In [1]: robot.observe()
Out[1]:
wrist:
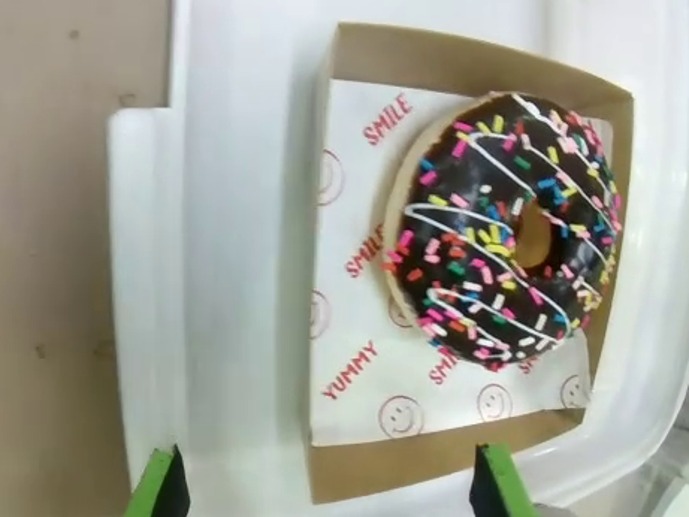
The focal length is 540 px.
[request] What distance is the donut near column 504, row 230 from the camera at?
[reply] Roughly 14.9 centimetres.
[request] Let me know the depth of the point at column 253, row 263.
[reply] Roughly 15.2 centimetres.
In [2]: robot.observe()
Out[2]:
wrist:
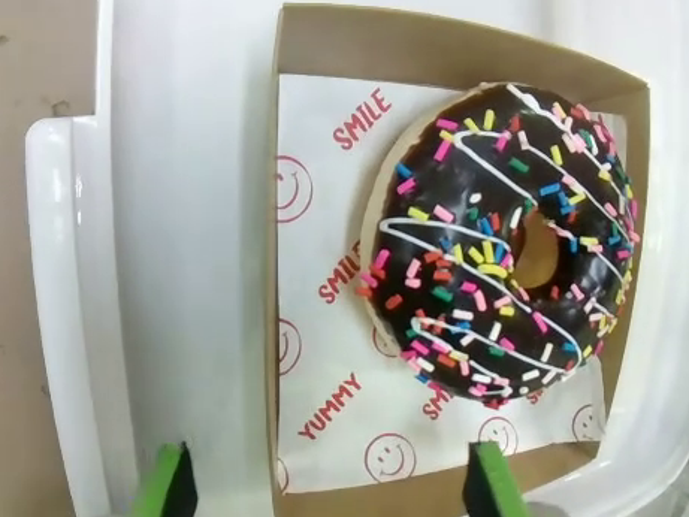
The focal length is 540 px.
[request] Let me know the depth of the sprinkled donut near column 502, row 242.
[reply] Roughly 13.4 centimetres.
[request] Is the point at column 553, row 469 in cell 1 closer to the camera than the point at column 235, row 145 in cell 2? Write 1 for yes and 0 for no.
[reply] 0
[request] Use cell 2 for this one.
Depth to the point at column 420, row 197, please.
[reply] Roughly 12.9 centimetres.
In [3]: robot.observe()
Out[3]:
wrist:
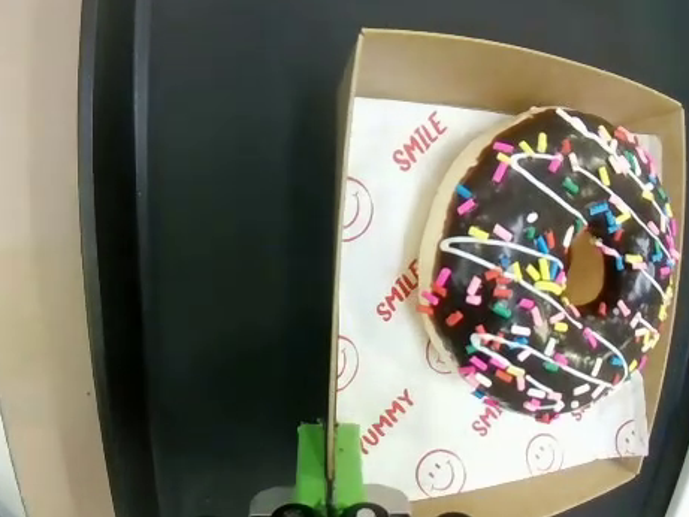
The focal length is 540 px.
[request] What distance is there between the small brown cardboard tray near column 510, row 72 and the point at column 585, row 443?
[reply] Roughly 13.3 centimetres.
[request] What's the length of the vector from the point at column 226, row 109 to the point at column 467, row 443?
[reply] Roughly 12.5 centimetres.
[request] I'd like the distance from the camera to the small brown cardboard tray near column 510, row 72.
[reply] Roughly 13.7 centimetres.
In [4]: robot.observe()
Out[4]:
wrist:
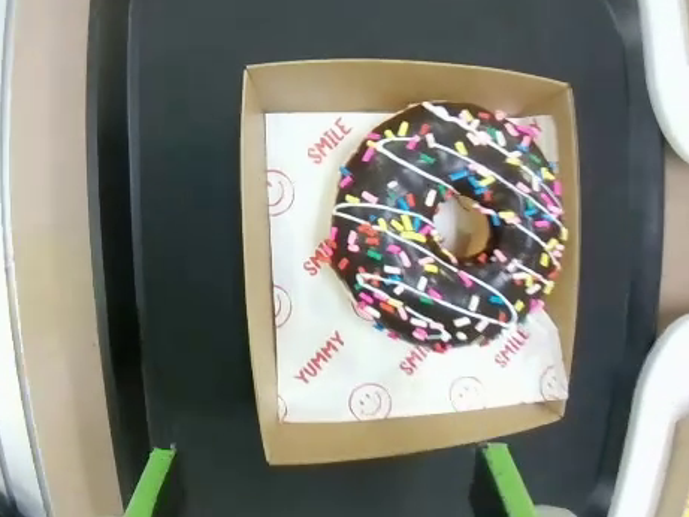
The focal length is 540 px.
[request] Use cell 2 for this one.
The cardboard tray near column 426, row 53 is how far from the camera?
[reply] Roughly 12.8 centimetres.
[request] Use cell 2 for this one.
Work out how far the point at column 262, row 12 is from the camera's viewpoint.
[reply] Roughly 12.8 centimetres.
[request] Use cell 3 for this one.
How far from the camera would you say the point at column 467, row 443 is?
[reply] Roughly 16.6 centimetres.
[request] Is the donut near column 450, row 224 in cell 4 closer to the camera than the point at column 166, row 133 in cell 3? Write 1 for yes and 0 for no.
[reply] 0
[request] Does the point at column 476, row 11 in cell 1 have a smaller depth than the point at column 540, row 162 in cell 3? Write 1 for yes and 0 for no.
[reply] 0
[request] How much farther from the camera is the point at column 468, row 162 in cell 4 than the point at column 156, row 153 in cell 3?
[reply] 3.6 centimetres.
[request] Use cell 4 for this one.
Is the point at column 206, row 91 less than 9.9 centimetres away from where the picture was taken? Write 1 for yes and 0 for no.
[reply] 0
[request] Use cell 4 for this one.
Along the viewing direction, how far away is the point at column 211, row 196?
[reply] Roughly 19.5 centimetres.
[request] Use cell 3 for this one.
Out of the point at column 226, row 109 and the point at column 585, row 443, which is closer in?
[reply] The point at column 226, row 109.
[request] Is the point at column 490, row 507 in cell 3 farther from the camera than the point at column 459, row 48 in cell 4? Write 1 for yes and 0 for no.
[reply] 0
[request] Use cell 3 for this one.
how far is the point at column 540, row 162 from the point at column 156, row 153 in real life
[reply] Roughly 10.3 centimetres.
